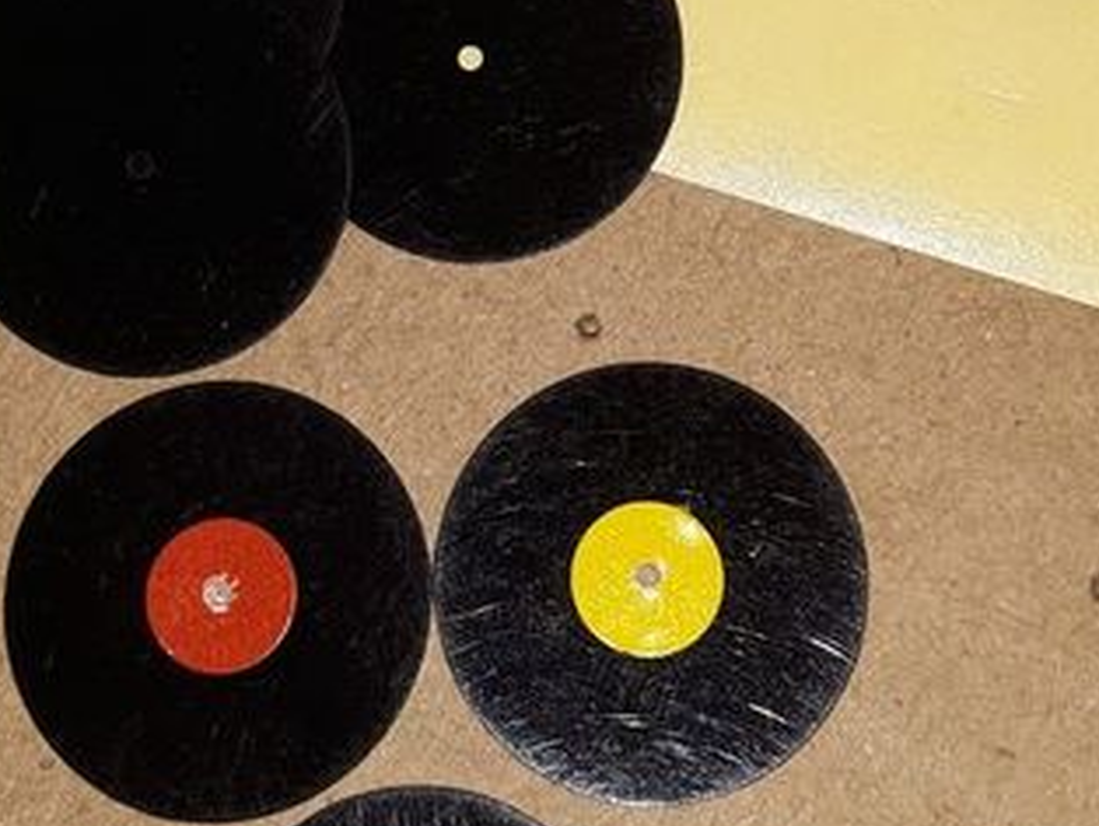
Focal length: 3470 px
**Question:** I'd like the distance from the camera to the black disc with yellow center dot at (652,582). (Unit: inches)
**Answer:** 8 inches

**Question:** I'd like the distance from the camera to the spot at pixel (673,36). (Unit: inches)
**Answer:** 8 inches

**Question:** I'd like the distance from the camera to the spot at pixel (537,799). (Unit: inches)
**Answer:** 8 inches

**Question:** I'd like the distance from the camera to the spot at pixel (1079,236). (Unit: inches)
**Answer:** 8 inches

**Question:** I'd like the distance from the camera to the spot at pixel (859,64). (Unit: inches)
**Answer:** 8 inches

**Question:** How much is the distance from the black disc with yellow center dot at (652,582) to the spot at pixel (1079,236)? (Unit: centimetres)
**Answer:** 3 centimetres

